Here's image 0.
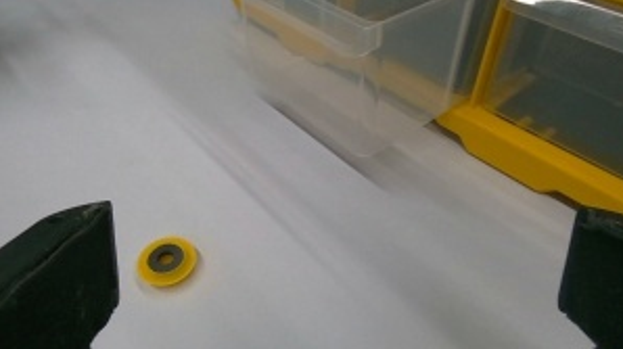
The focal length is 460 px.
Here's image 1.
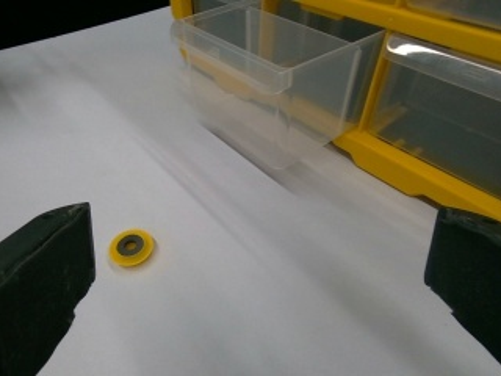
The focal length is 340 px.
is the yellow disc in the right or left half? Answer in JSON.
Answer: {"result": "left"}
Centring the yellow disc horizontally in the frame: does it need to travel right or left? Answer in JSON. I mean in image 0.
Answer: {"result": "right"}
